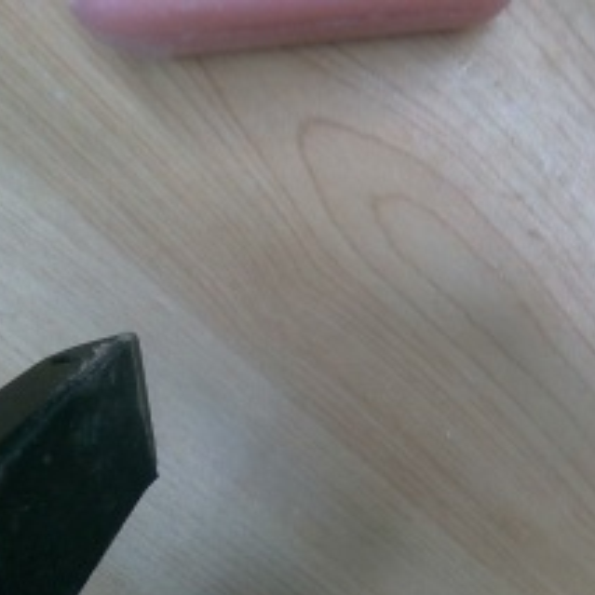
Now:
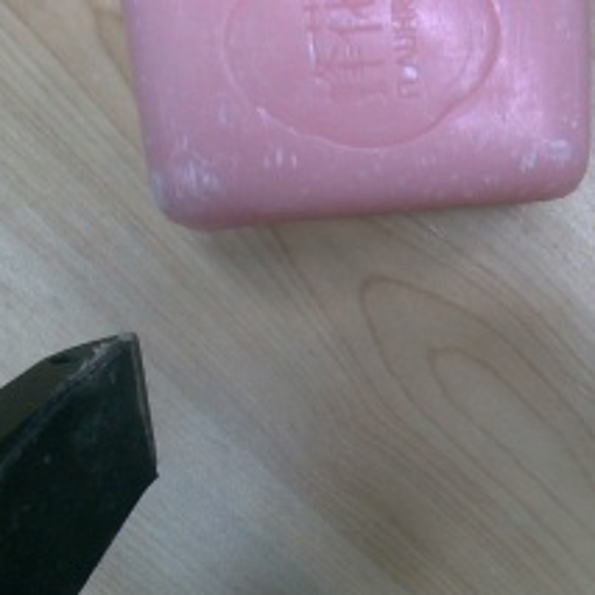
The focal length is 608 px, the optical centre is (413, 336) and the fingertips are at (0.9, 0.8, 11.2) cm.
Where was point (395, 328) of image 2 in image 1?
[336, 173]
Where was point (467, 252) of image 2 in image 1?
[407, 91]
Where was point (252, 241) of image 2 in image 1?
[183, 83]
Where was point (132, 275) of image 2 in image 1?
[56, 120]
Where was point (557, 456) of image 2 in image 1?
[509, 308]
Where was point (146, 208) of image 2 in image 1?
[66, 45]
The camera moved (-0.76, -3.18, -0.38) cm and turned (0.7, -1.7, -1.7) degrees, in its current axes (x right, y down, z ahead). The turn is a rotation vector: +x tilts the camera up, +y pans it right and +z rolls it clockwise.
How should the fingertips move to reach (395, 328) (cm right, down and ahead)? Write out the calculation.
Same point in image 1: (336, 173)
Lens distortion: small
Corrected for the turn = (336, 173) rotated by (-0.7, 1.7, 1.7) degrees = (359, 180)
Shift in y = 180 - 328 = -148 px
Pixels from centre = 180 - 336 = -156 px
Depth = (focal length * move down - pixels from centre * move ahead) / shift = (608 * (-3.18) - (-156) * (-0.38)) / (-148) = (-1933.44 - 59.28) / (-148) = -1992.72 / (-148) = 13.5 cm
Right of the camera = (x - centre x) * depth / focal length = (395 - 413) * 13.5 / 608 = -0.4 cm
Down from the camera = (y - centre y) * depth / focal length = (328 - 336) * 13.5 / 608 = -0.2 cm
From the fingertips = (right, down, depth) - fingertips = (-0.4, -0.2, 13.5) - (0.9, 0.8, 11.2) = (-1.3, -1.0, 2.3) cm
Between the fingers? no
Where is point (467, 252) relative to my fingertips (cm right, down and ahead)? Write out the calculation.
Same point in image 1: (407, 91)
Lens distortion: small
Corrected for the turn = (407, 91) rotated by (-0.7, 1.7, 1.7) degrees = (432, 100)
Shift in y = 100 - 252 = -152 px
Pixels from centre = 100 - 336 = -236 px
Depth = (focal length * move down - pixels from centre * move ahead) / shift = (608 * (-3.18) - (-236) * (-0.38)) / (-152) = (-1933.44 - 89.68) / (-152) = -2023.12 / (-152) = 13.3 cm
Right of the camera = (x - centre x) * depth / focal length = (467 - 413) * 13.3 / 608 = 1.2 cm
Down from the camera = (y - centre y) * depth / focal length = (252 - 336) * 13.3 / 608 = -1.8 cm
From the fingertips = (right, down, depth) - fingertips = (1.2, -1.8, 13.3) - (0.9, 0.8, 11.2) = (0.3, -2.6, 2.1) cm
Between the fingers? no
